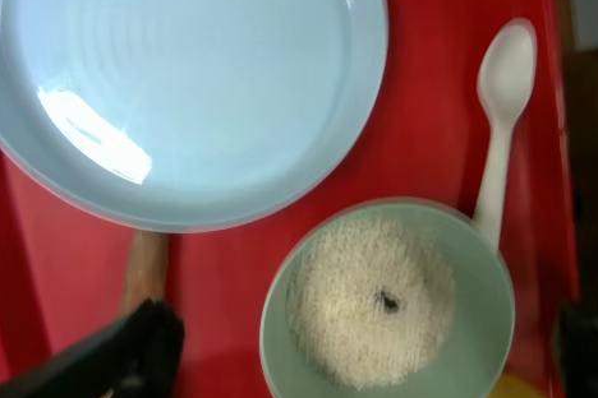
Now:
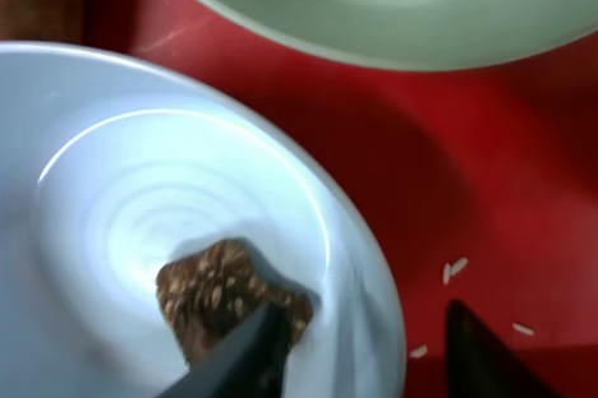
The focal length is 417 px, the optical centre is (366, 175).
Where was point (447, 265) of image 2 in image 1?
out of view
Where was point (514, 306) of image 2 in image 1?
out of view
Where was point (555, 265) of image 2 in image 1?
out of view
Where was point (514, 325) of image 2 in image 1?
out of view
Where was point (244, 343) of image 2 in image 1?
on the gripper
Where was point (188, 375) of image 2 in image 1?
on the gripper
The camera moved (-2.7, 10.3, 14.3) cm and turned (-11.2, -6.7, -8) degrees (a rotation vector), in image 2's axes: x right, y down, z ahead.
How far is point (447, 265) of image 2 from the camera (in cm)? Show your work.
In image 1: out of view, so can't triangulate
Estimated depth ≈ 13.0 cm
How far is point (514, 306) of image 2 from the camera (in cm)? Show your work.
In image 1: out of view, so can't triangulate
Estimated depth ≈ 13.6 cm
